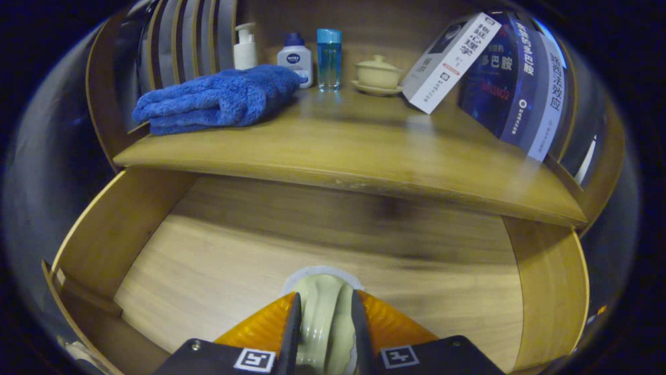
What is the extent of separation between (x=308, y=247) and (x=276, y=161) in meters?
0.112

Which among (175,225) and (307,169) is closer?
(307,169)

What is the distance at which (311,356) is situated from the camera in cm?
8.6

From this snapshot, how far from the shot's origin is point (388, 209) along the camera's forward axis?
25.2 cm

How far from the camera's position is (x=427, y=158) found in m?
0.153

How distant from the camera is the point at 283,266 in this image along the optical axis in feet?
0.617

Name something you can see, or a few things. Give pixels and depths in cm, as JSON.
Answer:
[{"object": "open drawer", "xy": [228, 257], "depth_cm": 19.3}, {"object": "saucer", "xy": [378, 91], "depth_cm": 30.0}, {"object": "table", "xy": [361, 147], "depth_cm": 15.8}]

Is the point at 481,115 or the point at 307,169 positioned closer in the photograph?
the point at 307,169

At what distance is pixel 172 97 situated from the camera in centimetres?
16.1

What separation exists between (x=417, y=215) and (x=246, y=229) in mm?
200

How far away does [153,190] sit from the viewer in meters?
0.213

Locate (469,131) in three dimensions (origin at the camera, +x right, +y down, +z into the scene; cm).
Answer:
(16.9, -8.5, 22.5)

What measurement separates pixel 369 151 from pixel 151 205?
0.275 meters

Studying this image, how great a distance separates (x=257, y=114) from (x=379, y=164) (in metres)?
0.119

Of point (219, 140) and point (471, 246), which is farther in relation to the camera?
point (471, 246)

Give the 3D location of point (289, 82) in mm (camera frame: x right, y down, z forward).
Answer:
(-50, -144, 225)

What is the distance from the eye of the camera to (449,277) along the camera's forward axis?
177mm

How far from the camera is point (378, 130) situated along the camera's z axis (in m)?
0.189
